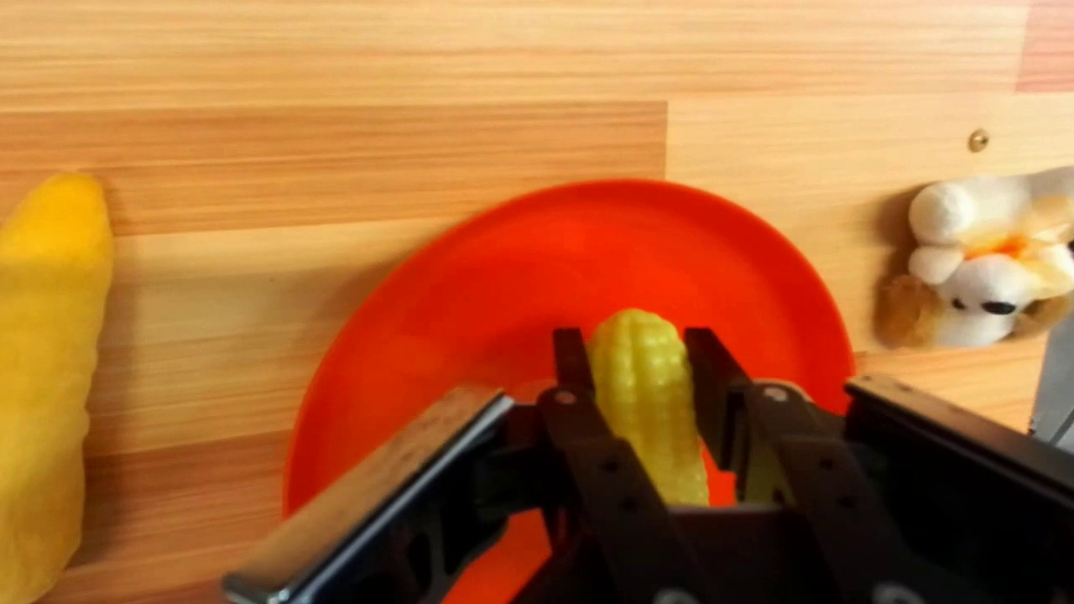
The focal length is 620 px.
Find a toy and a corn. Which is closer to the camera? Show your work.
Toy: pixel (989, 269), depth ≈ 21.3 cm
Corn: pixel (647, 395), depth ≈ 16.0 cm
Compare the depths: 16.0 < 21.3
Closer to the camera: corn
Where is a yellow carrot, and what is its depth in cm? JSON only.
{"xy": [47, 352], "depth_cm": 15.0}
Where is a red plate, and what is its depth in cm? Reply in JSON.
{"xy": [403, 352], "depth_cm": 19.1}
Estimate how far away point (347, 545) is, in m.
0.085
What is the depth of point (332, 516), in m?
0.091
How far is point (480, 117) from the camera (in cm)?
18.0
